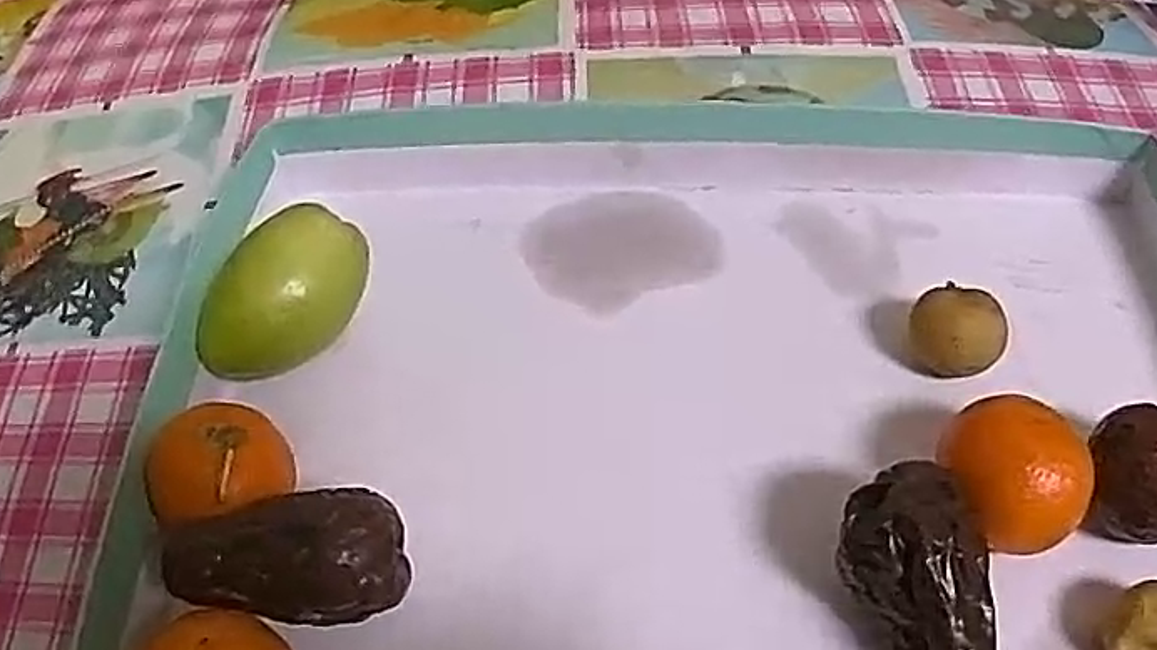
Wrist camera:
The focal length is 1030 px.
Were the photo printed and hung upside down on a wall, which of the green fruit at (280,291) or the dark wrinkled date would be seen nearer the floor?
The green fruit

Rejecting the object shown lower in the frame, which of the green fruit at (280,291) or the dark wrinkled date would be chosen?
The green fruit

